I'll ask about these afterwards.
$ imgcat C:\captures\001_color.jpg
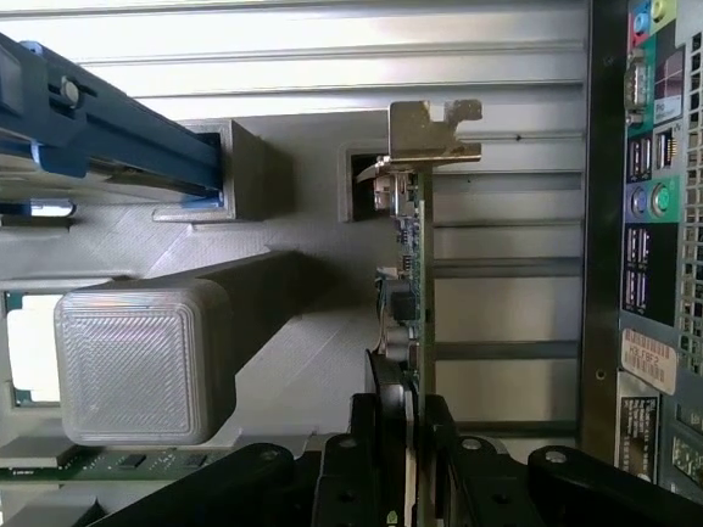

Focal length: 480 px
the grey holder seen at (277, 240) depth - 8.8 inches
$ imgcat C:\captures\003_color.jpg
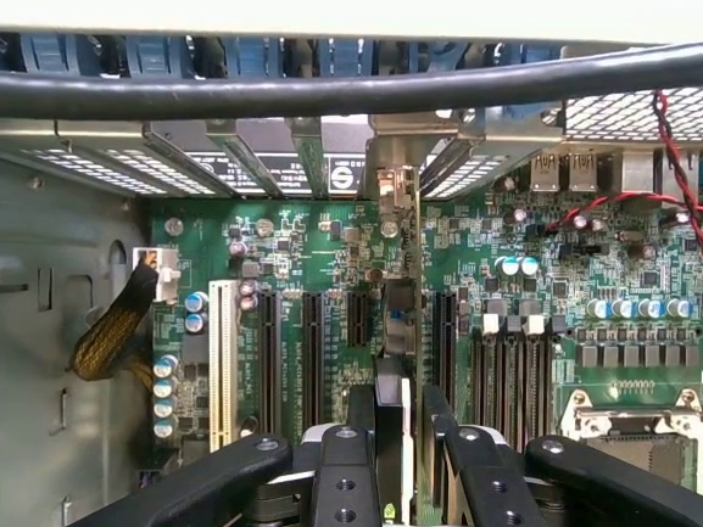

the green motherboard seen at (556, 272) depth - 9.0 inches
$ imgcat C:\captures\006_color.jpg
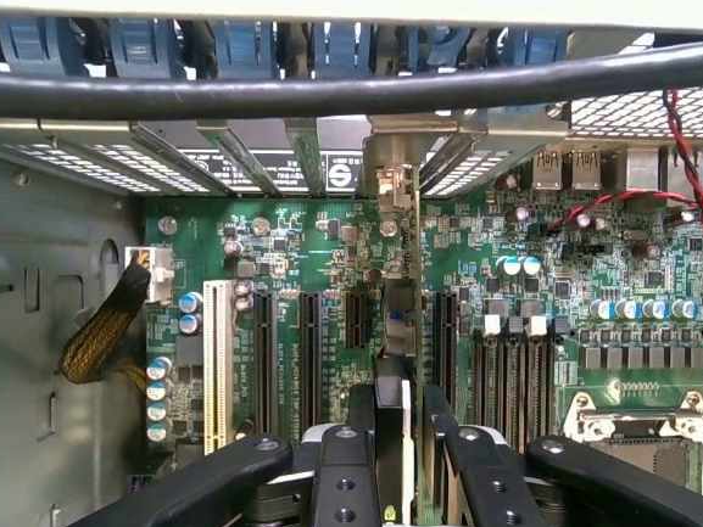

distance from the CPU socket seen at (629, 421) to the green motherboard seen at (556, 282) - 3.0 inches
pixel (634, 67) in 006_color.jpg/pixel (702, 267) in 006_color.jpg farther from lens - pixel (702, 267) in 006_color.jpg
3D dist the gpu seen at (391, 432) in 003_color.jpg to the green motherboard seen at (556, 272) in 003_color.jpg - 5.4 inches
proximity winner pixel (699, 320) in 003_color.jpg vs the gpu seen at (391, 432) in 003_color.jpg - the gpu seen at (391, 432) in 003_color.jpg
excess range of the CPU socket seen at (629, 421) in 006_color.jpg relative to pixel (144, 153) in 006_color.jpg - 3.5 inches
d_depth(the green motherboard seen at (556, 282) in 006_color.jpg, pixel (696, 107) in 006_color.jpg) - 3.2 inches
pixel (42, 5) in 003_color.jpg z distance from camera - 2.9 inches
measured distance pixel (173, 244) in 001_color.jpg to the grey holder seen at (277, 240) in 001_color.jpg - 1.9 inches
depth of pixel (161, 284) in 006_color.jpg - 8.1 inches
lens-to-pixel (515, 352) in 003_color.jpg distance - 8.8 inches
